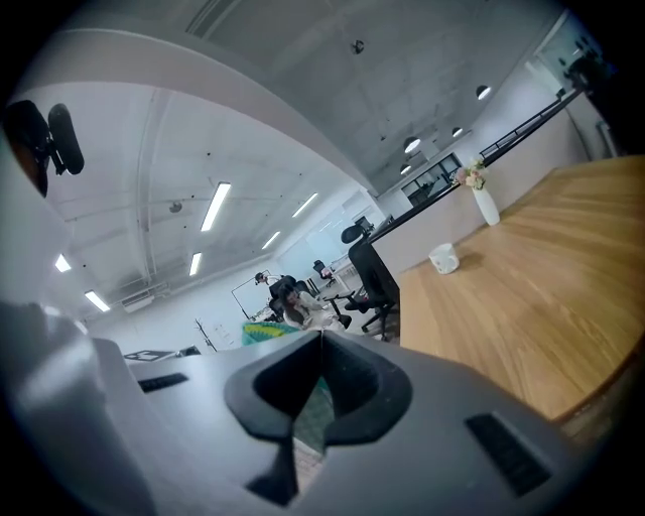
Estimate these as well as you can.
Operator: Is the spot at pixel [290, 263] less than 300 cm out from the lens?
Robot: no
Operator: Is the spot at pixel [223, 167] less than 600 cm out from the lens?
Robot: yes
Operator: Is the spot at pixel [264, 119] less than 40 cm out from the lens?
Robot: no
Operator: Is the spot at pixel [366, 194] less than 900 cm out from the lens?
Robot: yes
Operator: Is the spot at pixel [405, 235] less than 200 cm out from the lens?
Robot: yes
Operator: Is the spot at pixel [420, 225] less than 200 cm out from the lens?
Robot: yes
